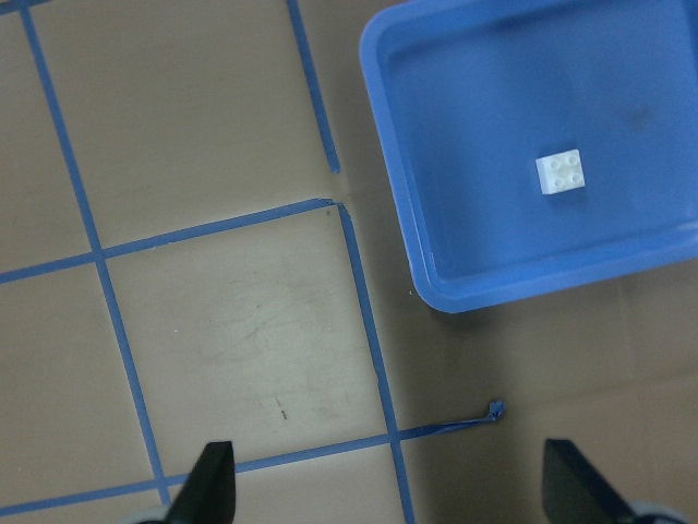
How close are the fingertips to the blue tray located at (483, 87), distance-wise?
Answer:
15.3 inches
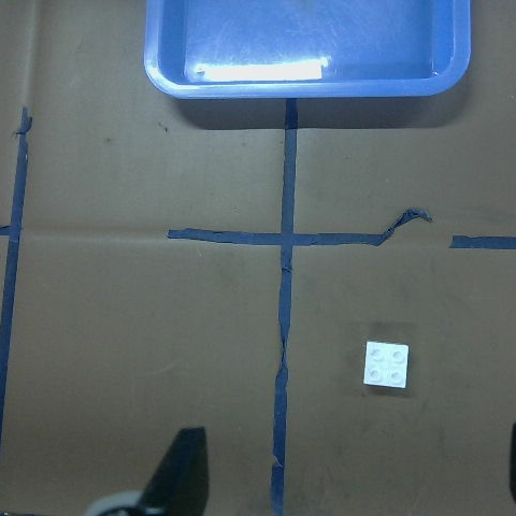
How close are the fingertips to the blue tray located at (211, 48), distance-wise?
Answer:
15.2 inches
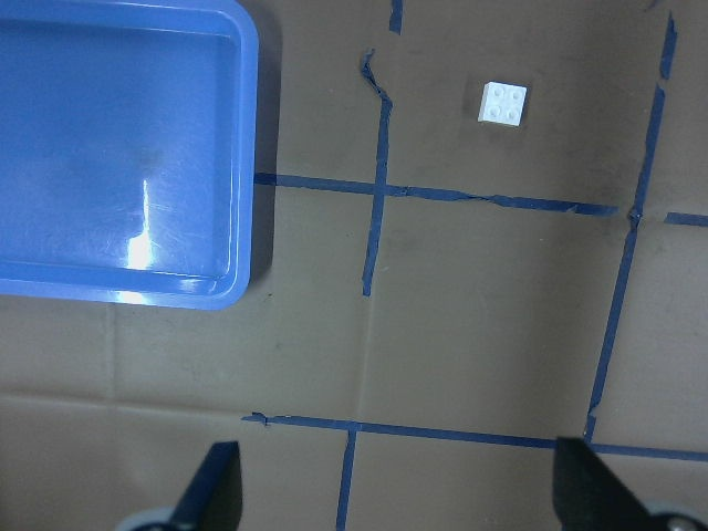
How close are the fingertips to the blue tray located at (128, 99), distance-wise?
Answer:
16.6 inches
